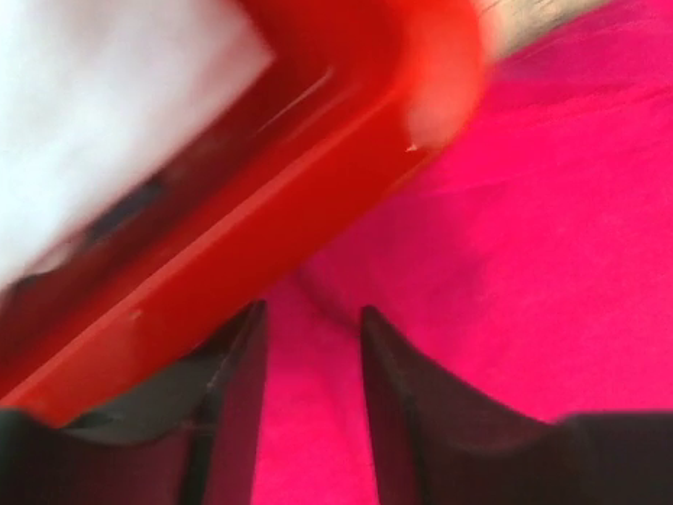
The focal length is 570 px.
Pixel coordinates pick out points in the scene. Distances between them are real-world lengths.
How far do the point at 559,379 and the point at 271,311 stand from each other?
0.099 m

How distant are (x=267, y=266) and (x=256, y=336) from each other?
0.035 metres

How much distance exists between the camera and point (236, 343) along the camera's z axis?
0.363 feet

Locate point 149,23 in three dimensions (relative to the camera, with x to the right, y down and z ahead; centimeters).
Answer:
(-3.9, -4.8, 11.8)

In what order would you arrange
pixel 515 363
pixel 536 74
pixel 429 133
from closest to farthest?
pixel 429 133 < pixel 536 74 < pixel 515 363

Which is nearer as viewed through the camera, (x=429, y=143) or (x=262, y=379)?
(x=429, y=143)

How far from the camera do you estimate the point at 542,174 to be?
0.565 ft

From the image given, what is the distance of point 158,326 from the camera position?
100 mm

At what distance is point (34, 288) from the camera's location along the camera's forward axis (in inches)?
5.95

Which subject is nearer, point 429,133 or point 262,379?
point 429,133

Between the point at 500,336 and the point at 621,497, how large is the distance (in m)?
0.160

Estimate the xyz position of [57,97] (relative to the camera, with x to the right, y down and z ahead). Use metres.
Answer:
(-0.058, -0.032, 0.115)

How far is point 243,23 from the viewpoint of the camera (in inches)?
4.99

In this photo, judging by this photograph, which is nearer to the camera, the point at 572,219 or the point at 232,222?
the point at 232,222

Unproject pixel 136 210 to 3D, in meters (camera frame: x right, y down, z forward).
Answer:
(-0.055, -0.011, 0.153)

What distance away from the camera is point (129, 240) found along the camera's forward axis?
0.152 metres

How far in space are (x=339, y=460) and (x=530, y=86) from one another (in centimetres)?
13.6

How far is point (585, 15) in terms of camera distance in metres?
0.160

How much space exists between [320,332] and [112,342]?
9.1cm

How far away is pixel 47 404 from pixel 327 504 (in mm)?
126

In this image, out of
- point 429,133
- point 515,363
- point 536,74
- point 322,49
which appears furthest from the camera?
point 515,363

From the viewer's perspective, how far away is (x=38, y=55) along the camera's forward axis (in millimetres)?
112

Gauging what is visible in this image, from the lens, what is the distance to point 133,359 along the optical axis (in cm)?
10.2
